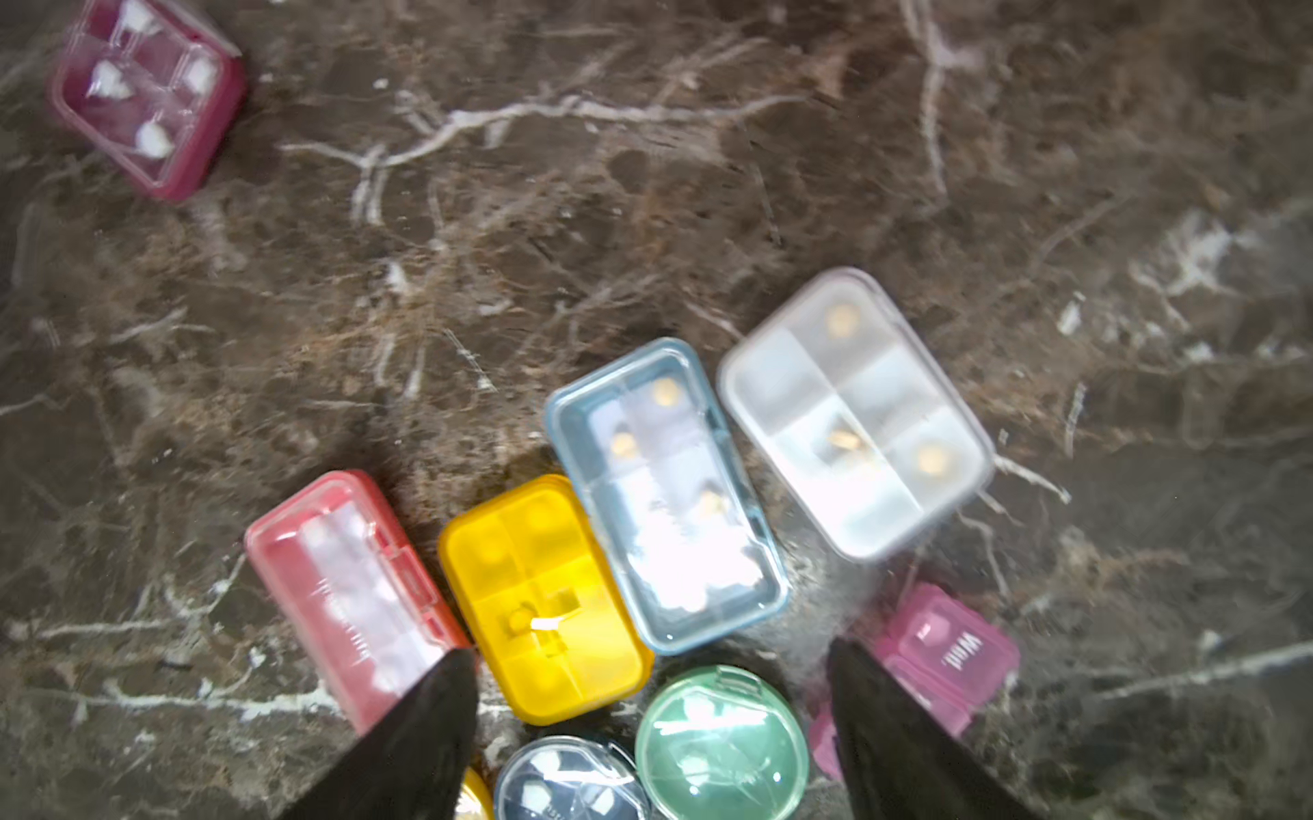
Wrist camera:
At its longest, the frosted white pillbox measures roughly 10 cm.
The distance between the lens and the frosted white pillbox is 17 cm.
